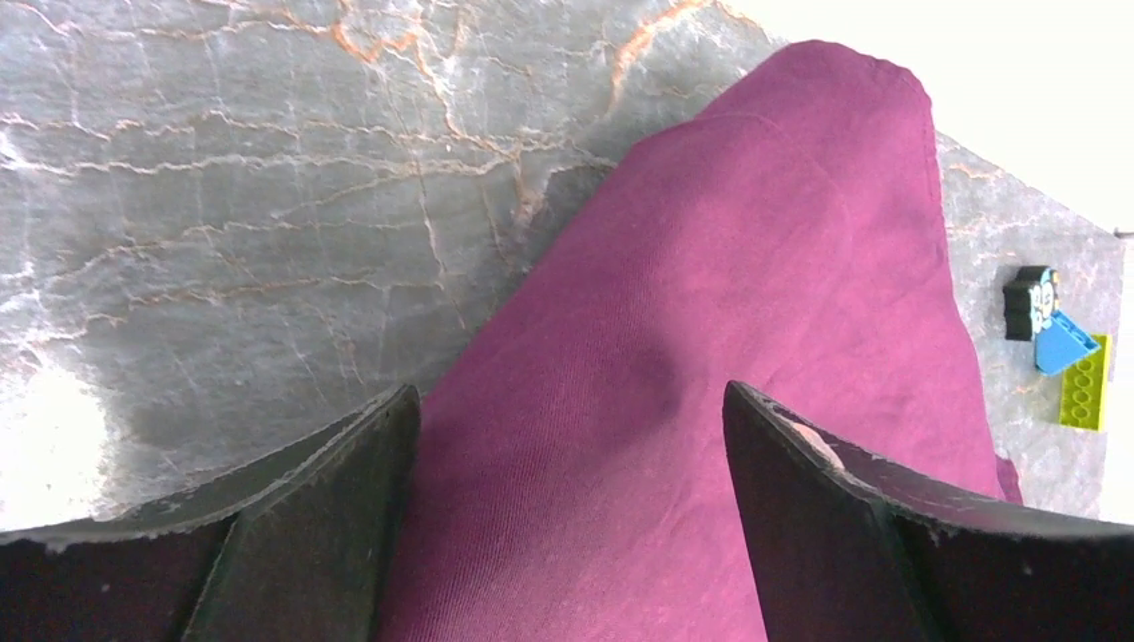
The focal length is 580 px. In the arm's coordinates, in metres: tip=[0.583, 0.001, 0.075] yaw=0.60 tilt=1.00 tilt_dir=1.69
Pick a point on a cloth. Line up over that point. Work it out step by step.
Cloth: at (745, 264)
Going straight down, the gripper lands at: (568, 394)
Offset right in the image ≈ 0.049 m
Offset up in the image ≈ 0.034 m
Image right, in the arm's axes = (cos(yaw), sin(yaw)) = (cos(0.60), sin(0.60)) = (0.825, 0.565)
Image up, in the arm's axes = (-sin(yaw), cos(yaw)) = (-0.565, 0.825)
Move = offset right * image right + offset up * image up = 0.049 * (0.825, 0.565) + 0.034 * (-0.565, 0.825) = (0.021, 0.056) m
New position = tip + move = (0.583, 0.001) + (0.021, 0.056) = (0.604, 0.057) m
Length of the move = sqrt(0.021^2 + 0.056^2) = 0.060 m
Already lined up (within 0.02 m)? 0.060 >= 0.02, so no
